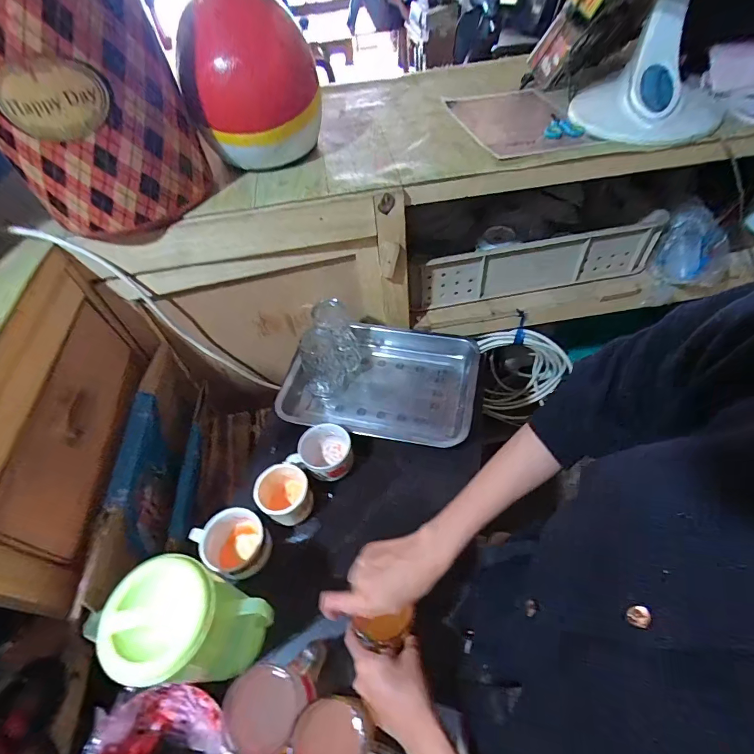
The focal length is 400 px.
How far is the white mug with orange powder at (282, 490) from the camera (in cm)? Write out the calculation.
Opposite edges: (286, 461), (286, 526)
Actual size ≈ 10.2 cm
Apparent size = 526 − 461 = 65 px
Depth = focal length × actual size ÷ apparent size = 400 × 10.2 ÷ 65 = 62.8 cm
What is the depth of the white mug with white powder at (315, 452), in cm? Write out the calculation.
Opposite edges: (300, 436), (352, 465)
Actual size ≈ 9.9 cm
Apparent size = √((352 − 300)² + (465 − 436)²) = 60 px
Depth = focal length × actual size ÷ apparent size = 400 × 9.9 ÷ 60 = 66.0 cm
